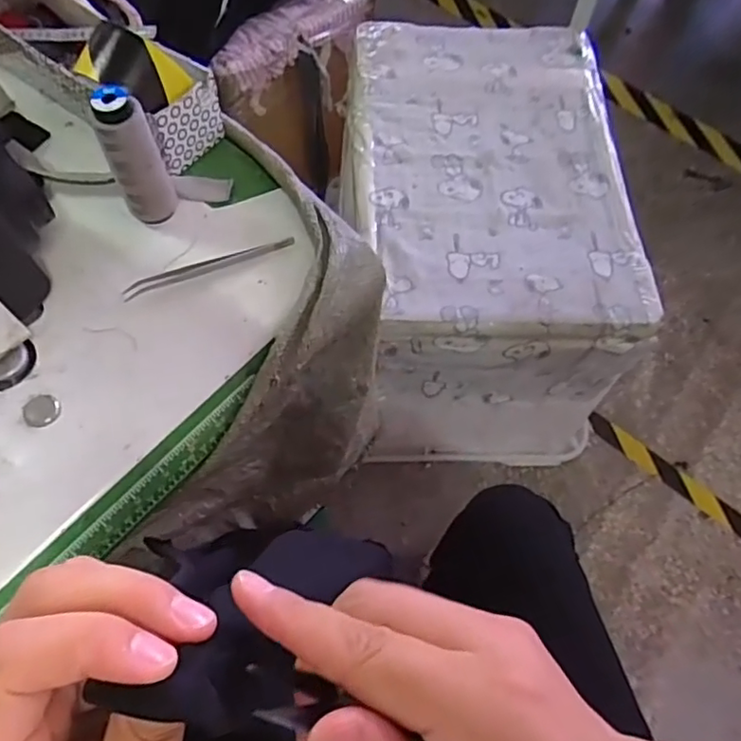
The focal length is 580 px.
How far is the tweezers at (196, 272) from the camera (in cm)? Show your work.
Opposite edges: (122, 294), (291, 237)
Real span across the view ≈ 14.5 cm
Apparent span = √((291 - 122)² + (294 - 237)²) = 178 px
Distance = focal length × real span / apparent span = 580 × 14.5 / 178 = 47.2 cm
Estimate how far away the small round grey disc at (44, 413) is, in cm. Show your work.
Opposite edges: (22, 411), (61, 411)
Real span across the view ≈ 2.8 cm
Apparent span = 61 - 22 = 39 px
Distance = focal length × real span / apparent span = 580 × 2.8 / 39 = 41.6 cm
